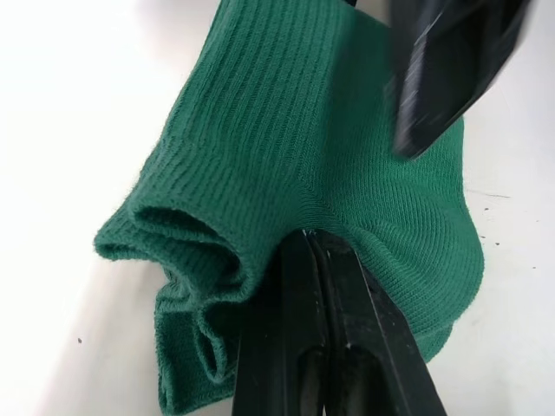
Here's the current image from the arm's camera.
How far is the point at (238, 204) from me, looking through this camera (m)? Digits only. 0.068
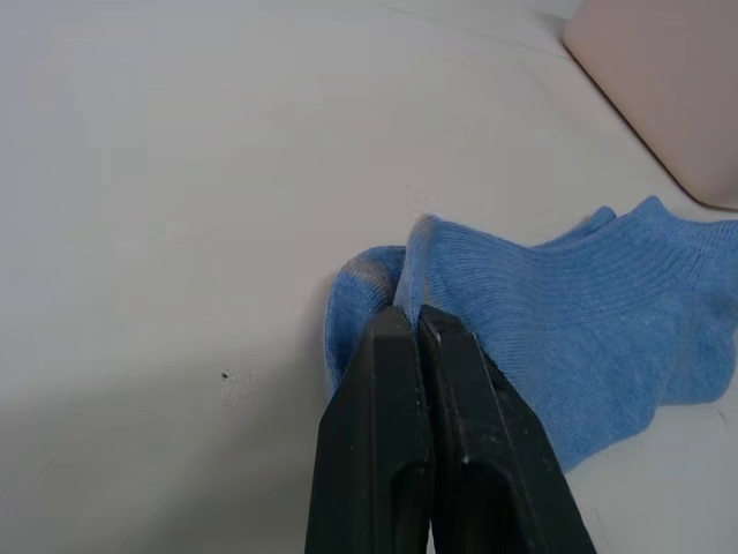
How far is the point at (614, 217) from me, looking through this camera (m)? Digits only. 0.200
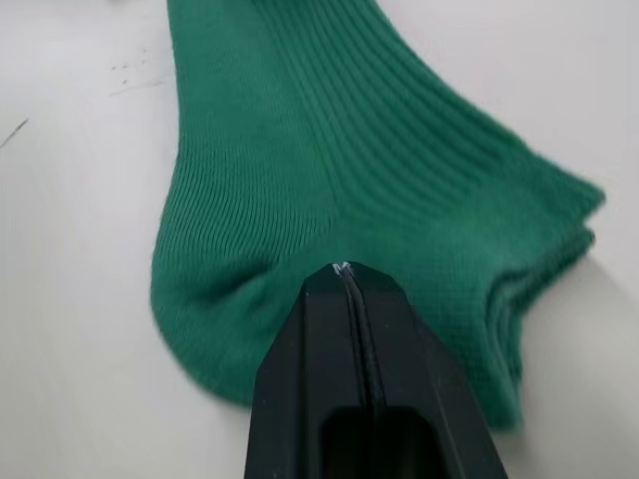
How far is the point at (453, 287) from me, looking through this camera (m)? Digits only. 0.091
